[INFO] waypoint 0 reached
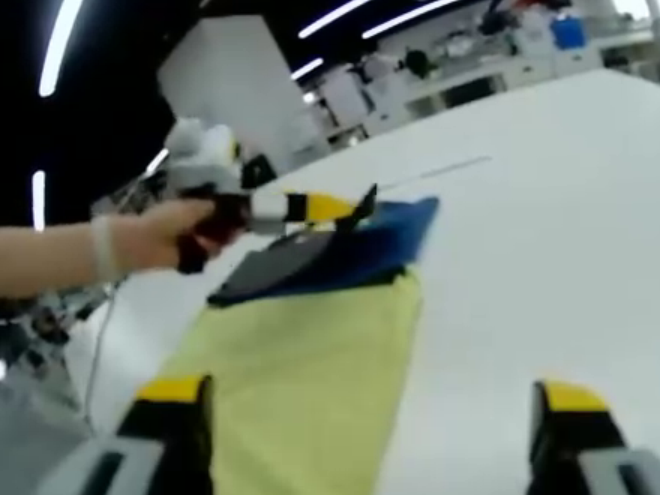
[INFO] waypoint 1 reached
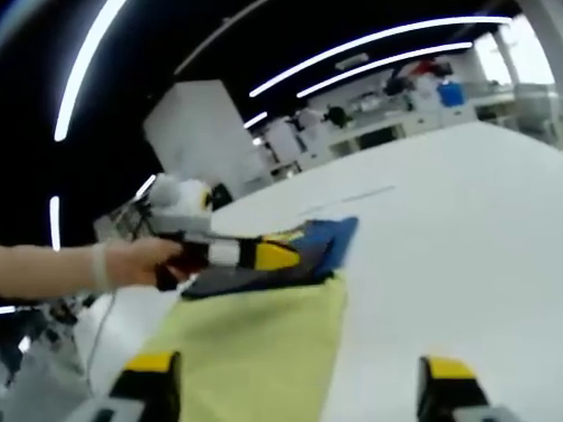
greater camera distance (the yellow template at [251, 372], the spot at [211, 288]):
spot at [211, 288]
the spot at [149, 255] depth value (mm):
240
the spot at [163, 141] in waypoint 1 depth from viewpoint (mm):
3071
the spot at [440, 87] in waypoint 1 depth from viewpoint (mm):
1778
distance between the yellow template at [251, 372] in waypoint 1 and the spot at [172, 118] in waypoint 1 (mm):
3430
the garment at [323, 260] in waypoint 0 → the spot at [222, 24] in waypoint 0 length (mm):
3417
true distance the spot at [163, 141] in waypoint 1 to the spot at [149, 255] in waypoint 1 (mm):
3438
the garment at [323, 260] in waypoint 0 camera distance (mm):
395
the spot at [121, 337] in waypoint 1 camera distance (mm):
405
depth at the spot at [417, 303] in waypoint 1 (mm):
168
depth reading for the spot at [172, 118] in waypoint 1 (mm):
2879
